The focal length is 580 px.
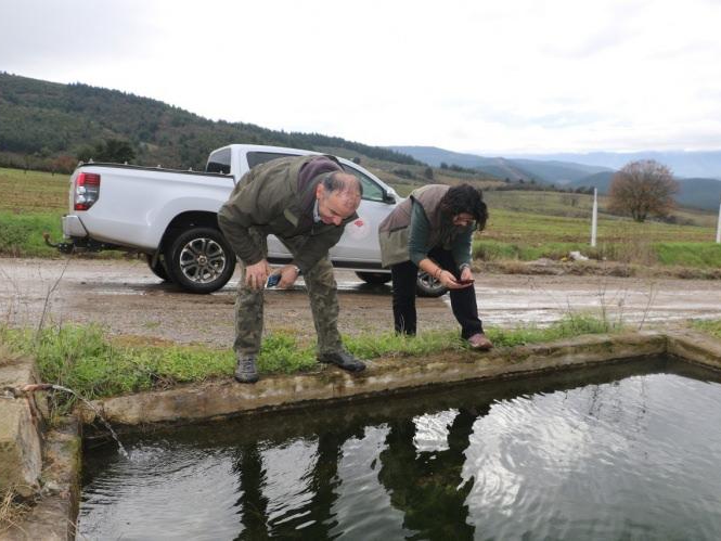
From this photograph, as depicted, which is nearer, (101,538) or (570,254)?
(101,538)

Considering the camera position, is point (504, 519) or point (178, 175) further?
point (178, 175)

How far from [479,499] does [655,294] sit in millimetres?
8396

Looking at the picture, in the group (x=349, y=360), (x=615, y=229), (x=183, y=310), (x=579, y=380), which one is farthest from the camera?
(x=615, y=229)

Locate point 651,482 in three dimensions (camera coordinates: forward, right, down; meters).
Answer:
(3.33, 1.67, 1.22)

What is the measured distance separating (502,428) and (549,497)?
878 mm

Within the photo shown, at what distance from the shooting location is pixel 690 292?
11.0 meters

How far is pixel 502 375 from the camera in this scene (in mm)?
4809

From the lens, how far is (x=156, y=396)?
3570 millimetres

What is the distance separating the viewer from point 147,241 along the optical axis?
712cm

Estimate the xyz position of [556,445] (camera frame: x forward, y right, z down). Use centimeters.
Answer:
(379, 128, 114)

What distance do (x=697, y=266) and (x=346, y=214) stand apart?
15488 mm

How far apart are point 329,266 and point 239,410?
3.70 ft

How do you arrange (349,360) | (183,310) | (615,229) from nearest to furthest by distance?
(349,360) < (183,310) < (615,229)

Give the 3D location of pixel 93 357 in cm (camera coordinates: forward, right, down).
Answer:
(378, -173, 56)

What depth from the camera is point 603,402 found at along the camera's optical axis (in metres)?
4.58

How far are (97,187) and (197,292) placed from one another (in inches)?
68.3

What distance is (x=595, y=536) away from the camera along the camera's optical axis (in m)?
2.82

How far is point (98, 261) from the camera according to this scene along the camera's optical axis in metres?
10.5

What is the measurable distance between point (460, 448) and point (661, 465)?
1212mm

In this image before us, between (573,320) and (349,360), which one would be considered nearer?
(349,360)

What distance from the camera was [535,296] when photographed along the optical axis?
928 centimetres

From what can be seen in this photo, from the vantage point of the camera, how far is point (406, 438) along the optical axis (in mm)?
3804
